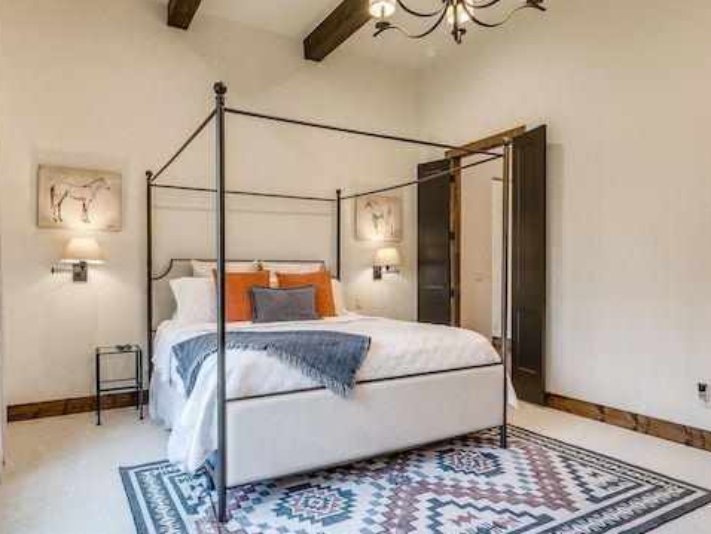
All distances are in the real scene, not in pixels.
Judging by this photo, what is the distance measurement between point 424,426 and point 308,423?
28.6 inches

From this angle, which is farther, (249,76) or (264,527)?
(249,76)

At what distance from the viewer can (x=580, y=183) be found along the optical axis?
12.7 ft

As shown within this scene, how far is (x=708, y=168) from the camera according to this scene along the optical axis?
311 centimetres

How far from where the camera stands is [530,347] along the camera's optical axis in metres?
4.11

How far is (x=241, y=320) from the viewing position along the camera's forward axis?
3664mm

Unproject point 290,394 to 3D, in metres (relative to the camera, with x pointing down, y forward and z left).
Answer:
(0.61, 2.33, 0.31)

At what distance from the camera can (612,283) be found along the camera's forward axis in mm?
3634

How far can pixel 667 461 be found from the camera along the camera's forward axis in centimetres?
284

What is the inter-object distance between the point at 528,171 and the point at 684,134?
1136mm

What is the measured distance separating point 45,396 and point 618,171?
4522mm

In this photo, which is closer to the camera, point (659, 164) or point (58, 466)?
point (58, 466)

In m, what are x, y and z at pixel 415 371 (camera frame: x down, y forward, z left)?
(0.58, 2.74, -0.33)

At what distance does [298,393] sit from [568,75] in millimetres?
3294

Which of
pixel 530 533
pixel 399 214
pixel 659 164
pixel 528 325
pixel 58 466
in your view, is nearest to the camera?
pixel 530 533

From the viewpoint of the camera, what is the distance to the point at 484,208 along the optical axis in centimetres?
594

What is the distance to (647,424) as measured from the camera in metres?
3.38

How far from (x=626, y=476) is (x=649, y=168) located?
2.03m

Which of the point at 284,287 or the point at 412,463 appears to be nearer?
the point at 412,463

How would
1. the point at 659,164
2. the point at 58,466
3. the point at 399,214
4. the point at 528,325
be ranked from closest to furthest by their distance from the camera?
the point at 58,466 < the point at 659,164 < the point at 528,325 < the point at 399,214

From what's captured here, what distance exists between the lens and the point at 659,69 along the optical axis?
3.39 meters

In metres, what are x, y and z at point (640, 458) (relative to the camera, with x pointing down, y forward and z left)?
(1.12, 2.88, -1.65)

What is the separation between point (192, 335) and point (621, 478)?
2520mm
